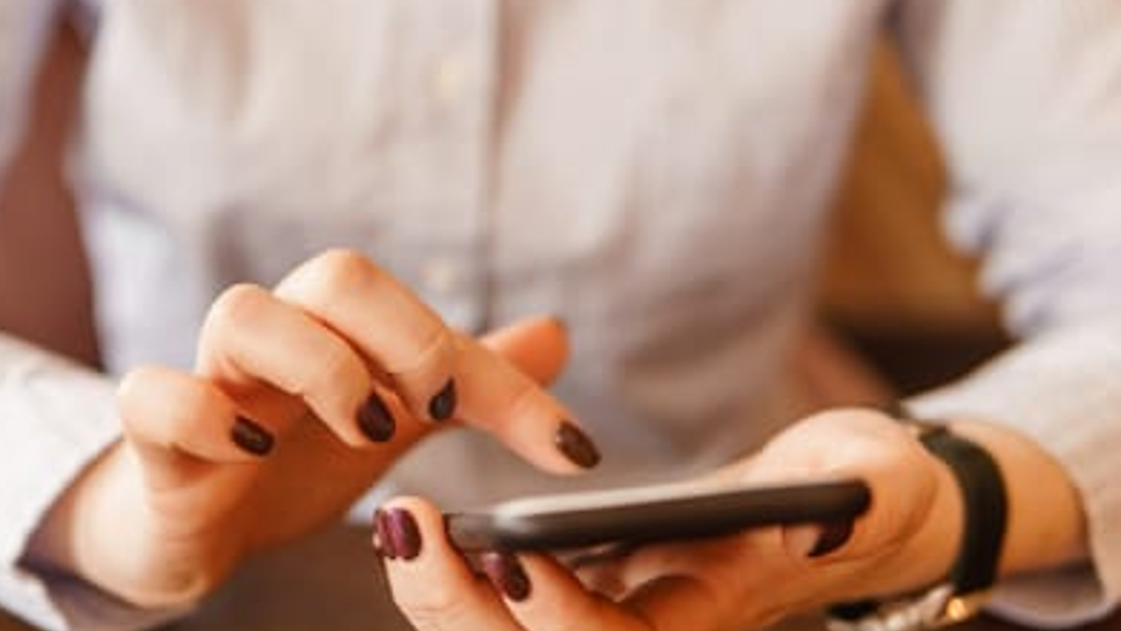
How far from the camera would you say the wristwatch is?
About 96.6 cm
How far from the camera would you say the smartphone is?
About 78.4 cm
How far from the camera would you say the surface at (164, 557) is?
About 92.6 cm
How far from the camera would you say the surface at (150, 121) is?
About 117.6 cm
